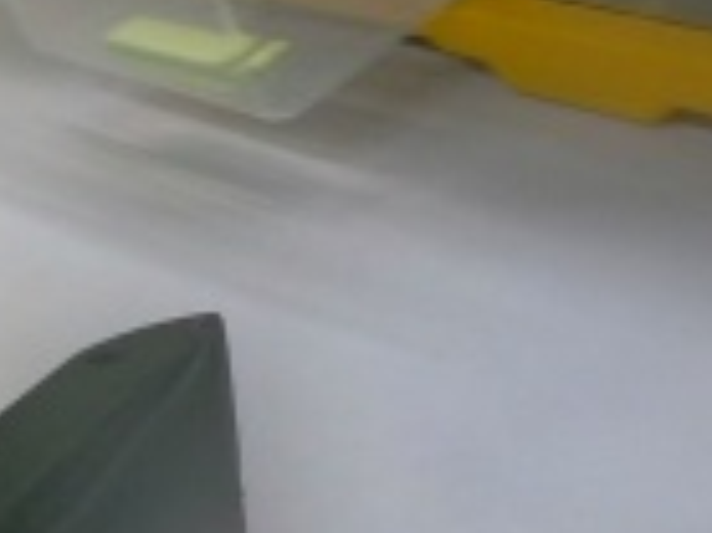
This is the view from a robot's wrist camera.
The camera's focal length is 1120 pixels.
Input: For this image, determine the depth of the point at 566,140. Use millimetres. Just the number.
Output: 299
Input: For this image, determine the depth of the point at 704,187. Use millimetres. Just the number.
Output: 267
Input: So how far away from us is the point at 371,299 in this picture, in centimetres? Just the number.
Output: 26.7
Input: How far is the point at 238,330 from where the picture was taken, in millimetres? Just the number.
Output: 271
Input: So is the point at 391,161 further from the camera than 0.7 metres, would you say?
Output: no
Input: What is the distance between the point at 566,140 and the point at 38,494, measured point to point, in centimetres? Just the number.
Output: 24.3
